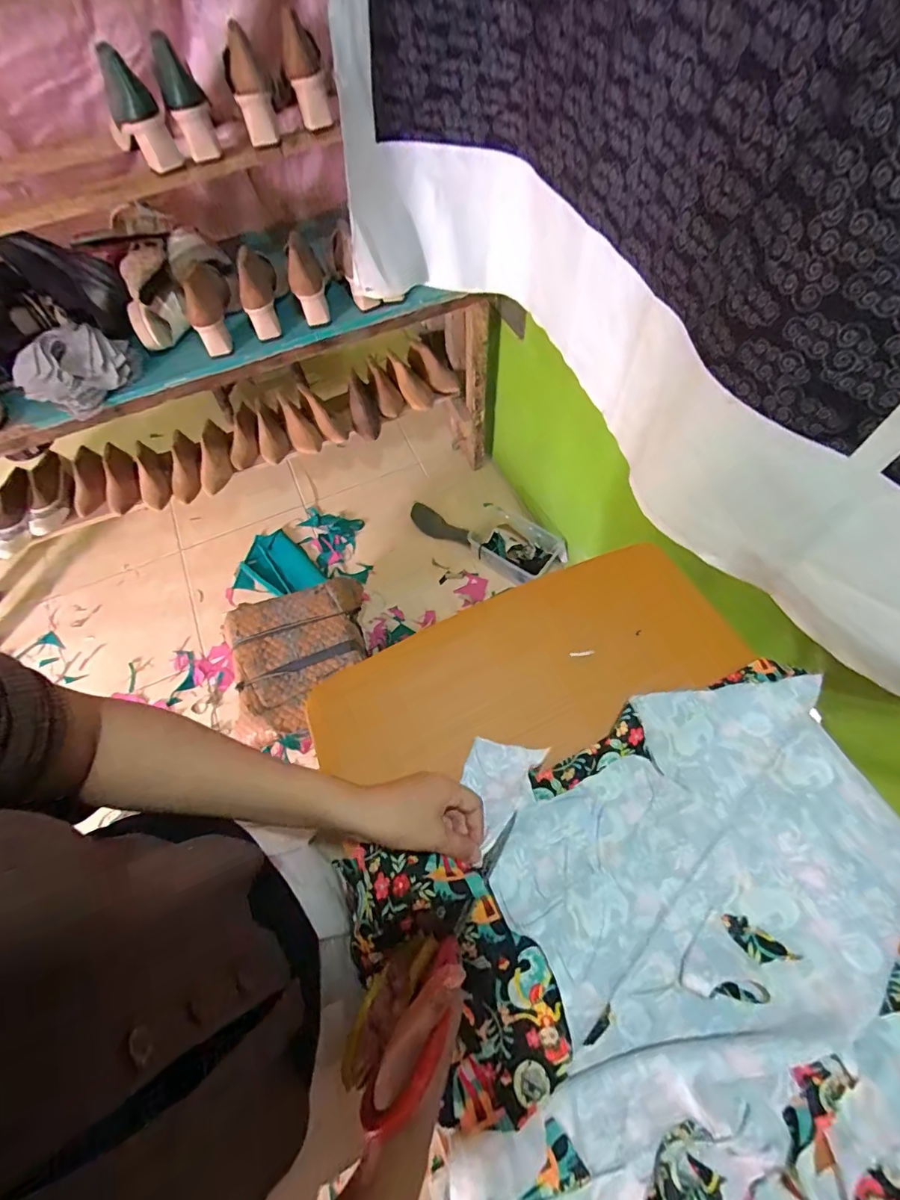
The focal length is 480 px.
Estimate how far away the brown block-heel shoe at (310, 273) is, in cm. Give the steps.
Edge pixels: (295, 231), (318, 327)
Actual size parallel to the image plane ≈ 19.3 cm
Size in the image = sqrt((318 - 295)^2 + (327 - 231)^2) = 99 px
Depth = focal length * actual size / size in the image = 480 * 19.3 / 99 = 93.6 cm
